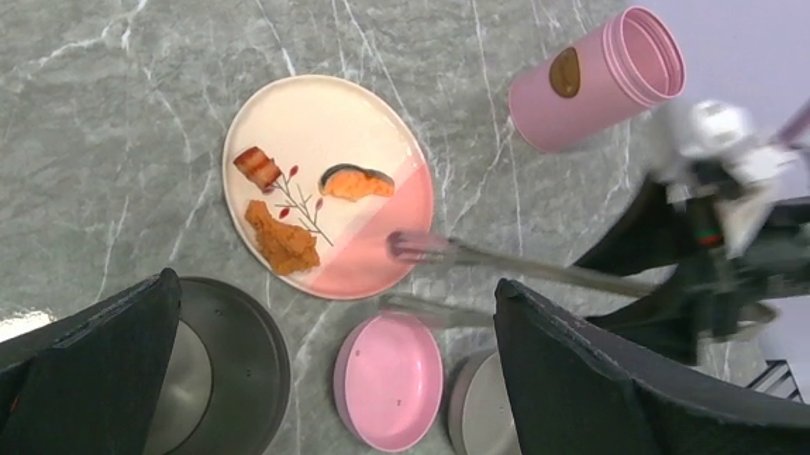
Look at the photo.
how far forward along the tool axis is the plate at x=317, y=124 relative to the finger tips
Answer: About 31.1 centimeters.
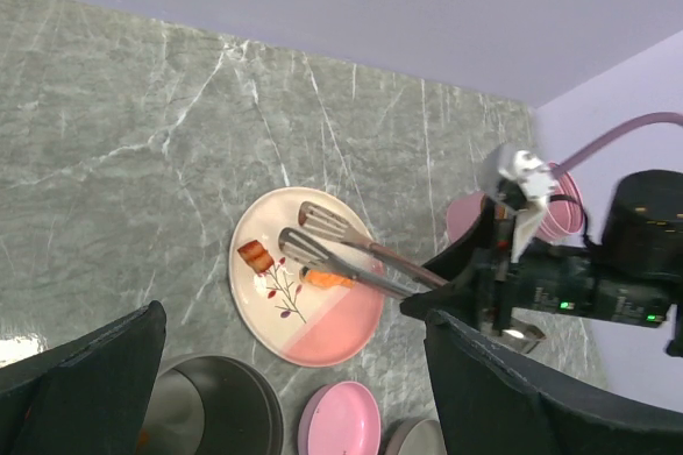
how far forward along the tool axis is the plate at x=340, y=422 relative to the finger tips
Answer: About 10.3 centimeters.
